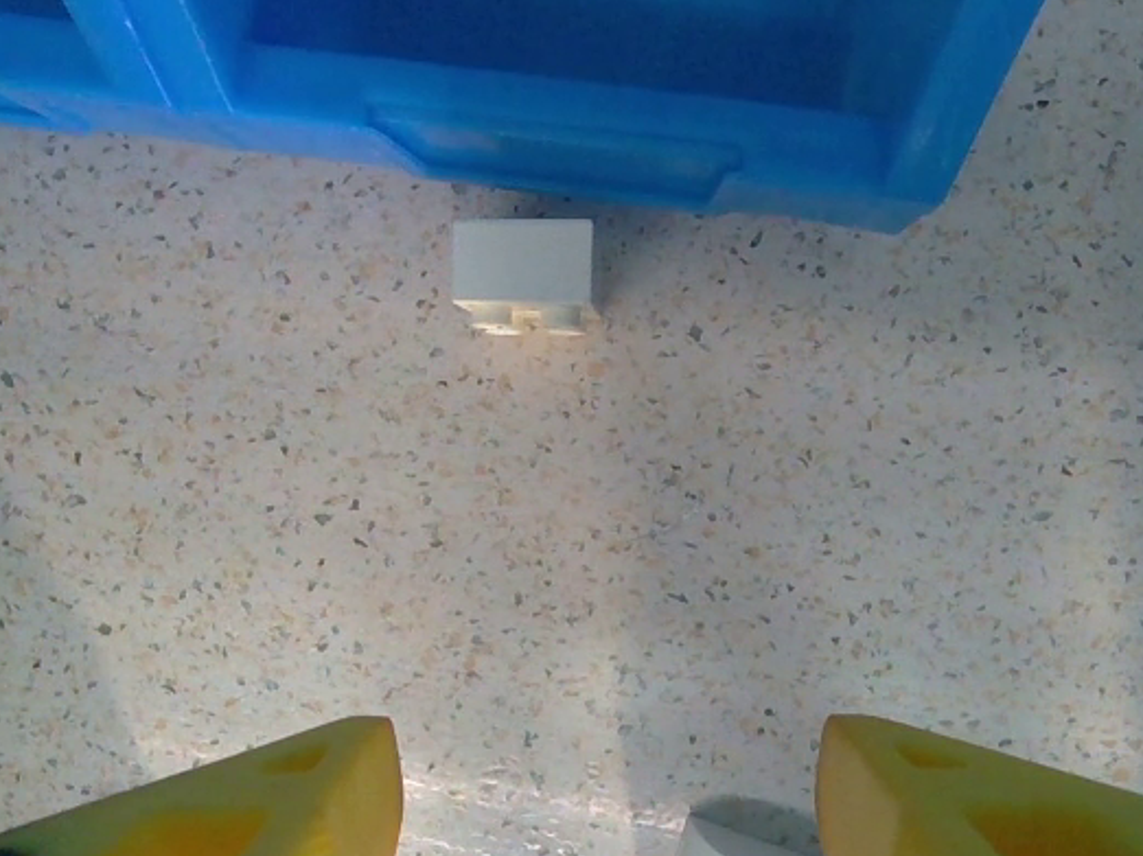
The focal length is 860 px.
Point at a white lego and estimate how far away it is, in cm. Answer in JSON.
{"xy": [522, 270], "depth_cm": 19.2}
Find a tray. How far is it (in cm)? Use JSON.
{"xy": [550, 128], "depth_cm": 16.7}
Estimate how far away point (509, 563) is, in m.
0.227
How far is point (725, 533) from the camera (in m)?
0.222
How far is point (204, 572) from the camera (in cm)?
23.4
